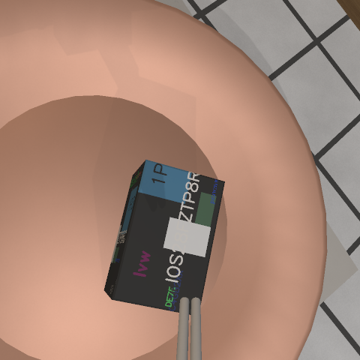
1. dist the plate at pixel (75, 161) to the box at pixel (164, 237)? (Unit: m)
0.073
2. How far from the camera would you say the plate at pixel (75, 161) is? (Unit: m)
0.223
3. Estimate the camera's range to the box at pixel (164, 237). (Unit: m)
0.184
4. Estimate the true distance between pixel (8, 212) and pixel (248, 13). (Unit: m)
0.192
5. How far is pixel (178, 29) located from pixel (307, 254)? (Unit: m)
0.146
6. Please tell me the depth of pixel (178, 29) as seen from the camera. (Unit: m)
0.232
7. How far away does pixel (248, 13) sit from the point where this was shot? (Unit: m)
0.271
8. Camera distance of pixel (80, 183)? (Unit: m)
0.222
